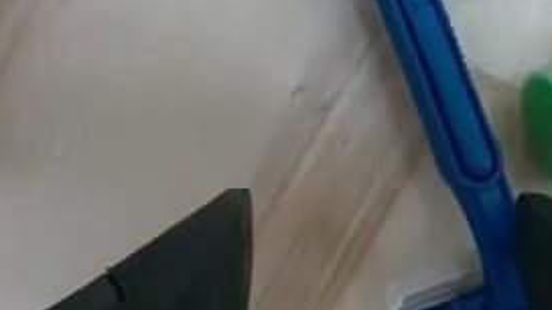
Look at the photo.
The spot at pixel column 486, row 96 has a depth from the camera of 12.2 cm.
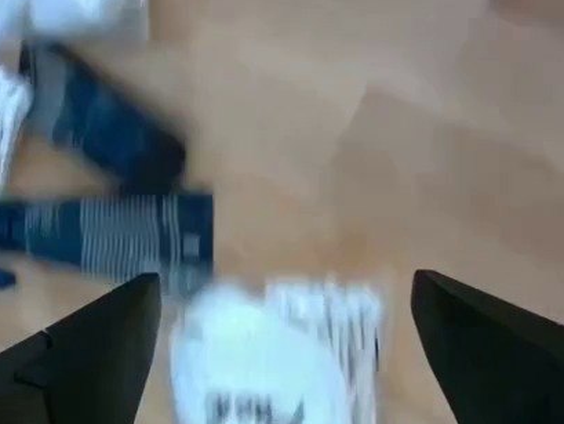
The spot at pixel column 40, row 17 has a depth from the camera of 16.1 cm.
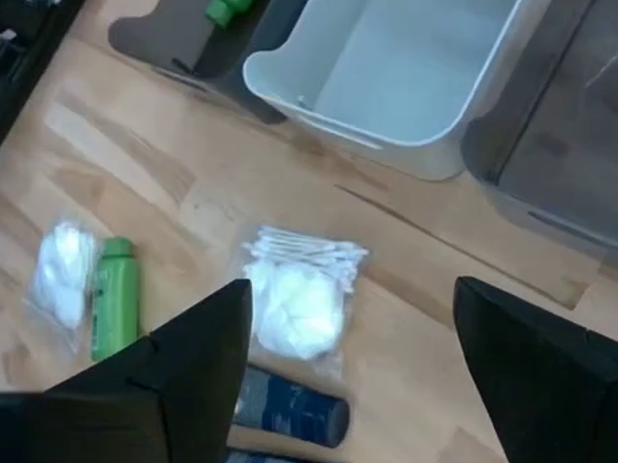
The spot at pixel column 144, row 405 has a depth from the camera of 5.7 cm.
